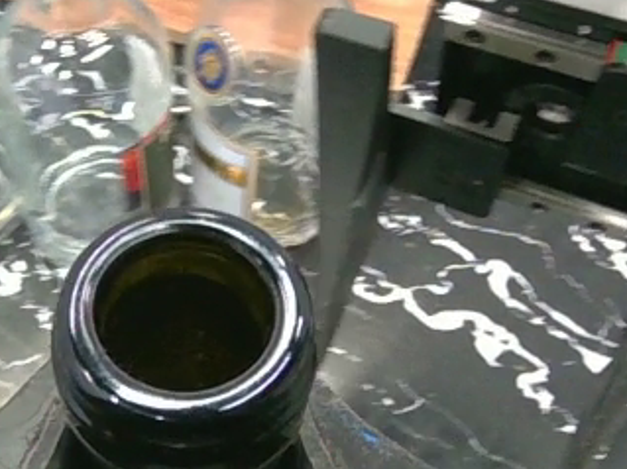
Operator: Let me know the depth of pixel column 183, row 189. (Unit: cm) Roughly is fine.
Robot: 53 centimetres
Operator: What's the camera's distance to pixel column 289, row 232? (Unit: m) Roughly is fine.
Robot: 0.50 metres
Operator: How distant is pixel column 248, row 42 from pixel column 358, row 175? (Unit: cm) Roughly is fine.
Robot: 15 centimetres
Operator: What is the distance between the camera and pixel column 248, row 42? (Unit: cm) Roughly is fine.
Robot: 39 centimetres
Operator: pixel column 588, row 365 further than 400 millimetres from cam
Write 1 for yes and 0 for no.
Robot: 1
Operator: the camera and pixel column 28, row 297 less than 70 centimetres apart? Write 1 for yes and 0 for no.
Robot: 1
